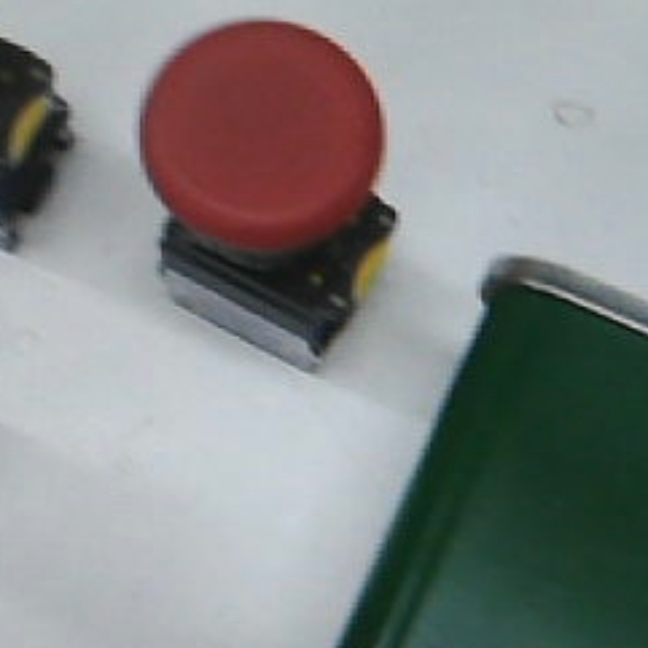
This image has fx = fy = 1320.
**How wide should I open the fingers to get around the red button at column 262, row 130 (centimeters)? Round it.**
4 cm.

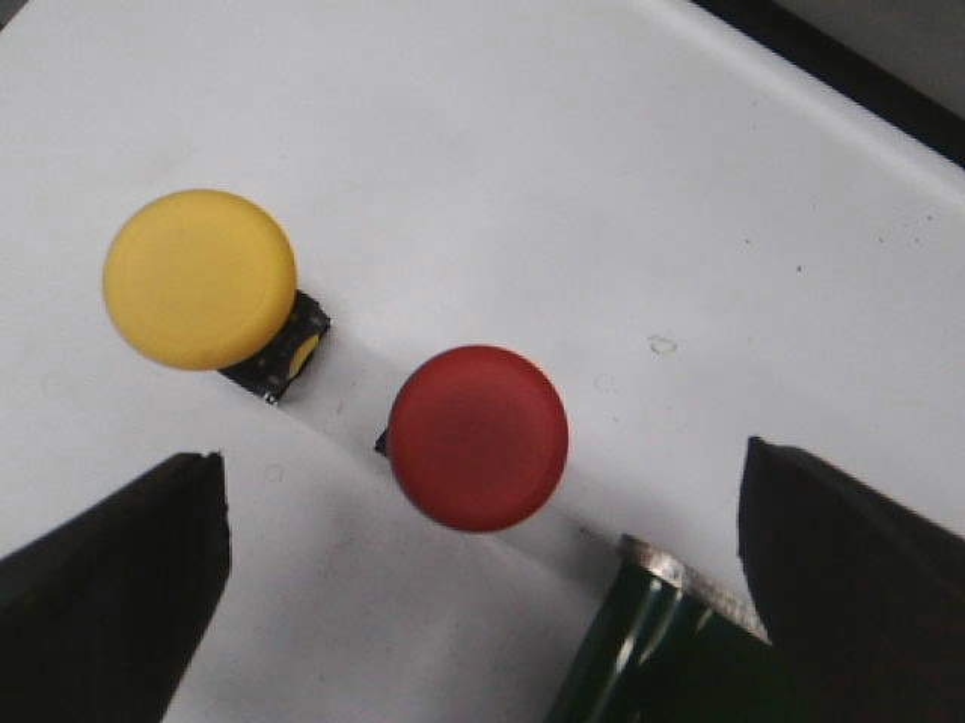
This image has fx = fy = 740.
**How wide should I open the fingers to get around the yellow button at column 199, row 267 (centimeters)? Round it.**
4 cm.

